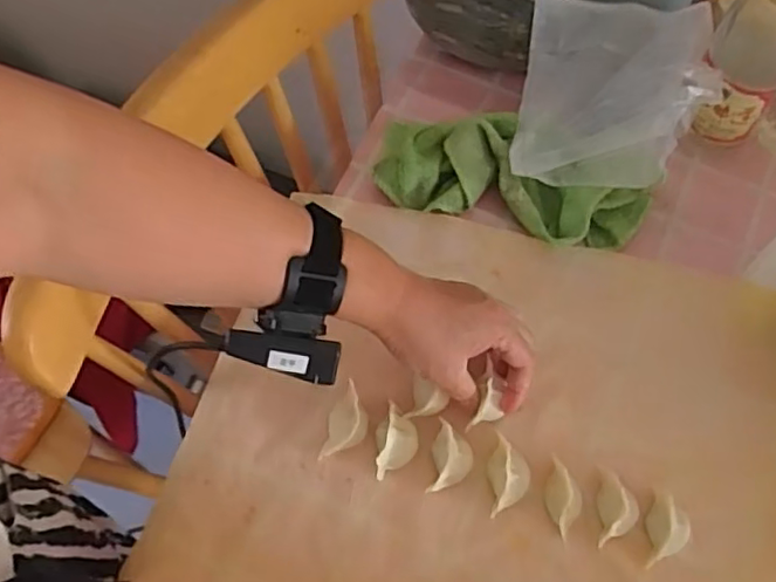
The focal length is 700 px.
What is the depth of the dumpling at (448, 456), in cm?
51.2
